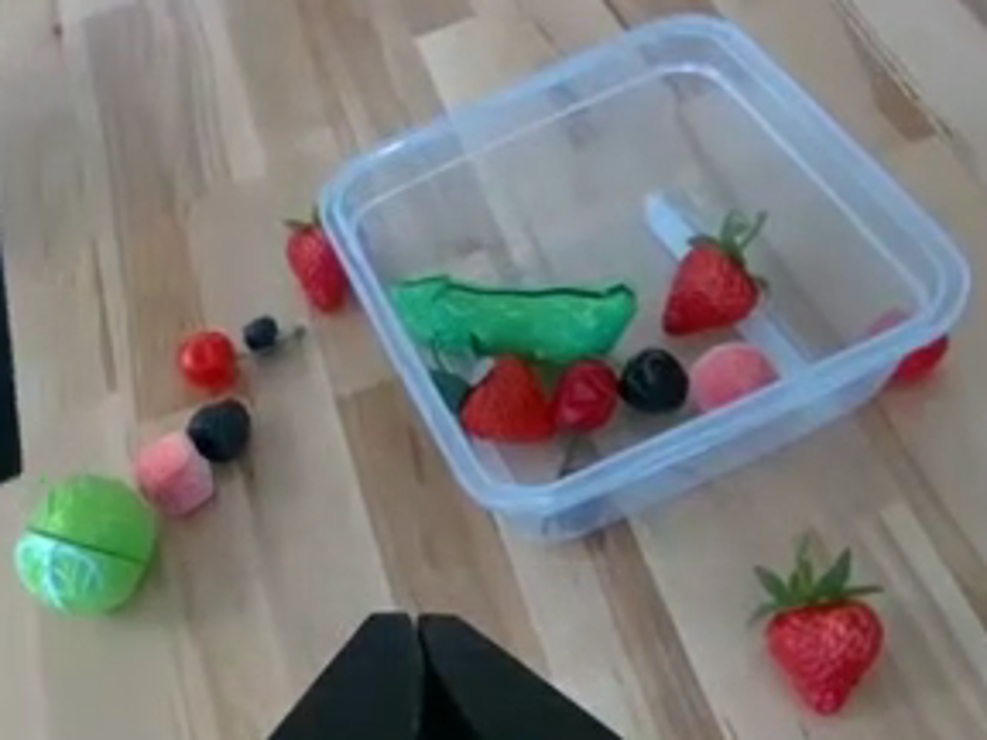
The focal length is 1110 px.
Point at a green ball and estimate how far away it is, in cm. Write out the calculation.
Position in the image: (90, 532)
Edges: (56, 609), (119, 484)
Span in pixels = √((119 - 56)² + (609 - 484)²) = 140 px
Physical span ≈ 5.2 cm
Depth = focal length × physical span / span in pixels = 1110 × 5.2 / 140 = 41.2 cm
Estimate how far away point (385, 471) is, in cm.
41.7
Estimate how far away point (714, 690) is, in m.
0.350
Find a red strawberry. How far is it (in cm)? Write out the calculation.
Position in the image: (310, 258)
Edges: (293, 220), (338, 309)
Span in pixels = √((338 - 293)² + (309 - 220)²) = 100 px
Physical span ≈ 4.2 cm
Depth = focal length × physical span / span in pixels = 1110 × 4.2 / 100 = 46.6 cm
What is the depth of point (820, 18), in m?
0.489
